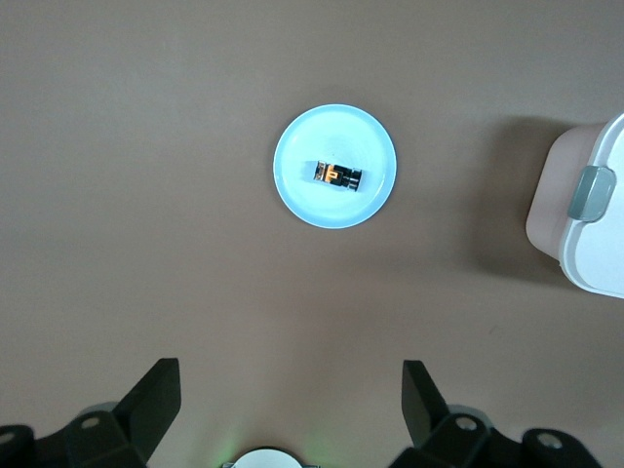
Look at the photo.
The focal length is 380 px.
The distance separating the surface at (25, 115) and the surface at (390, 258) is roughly 61 centimeters.
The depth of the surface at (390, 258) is 62 centimeters.
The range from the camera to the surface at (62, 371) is 67 centimeters.
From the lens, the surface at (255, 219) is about 61 centimeters away.
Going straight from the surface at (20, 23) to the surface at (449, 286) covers 76 centimeters.
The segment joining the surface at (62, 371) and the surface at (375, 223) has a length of 61 centimeters.
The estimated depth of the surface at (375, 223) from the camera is 61 centimeters.
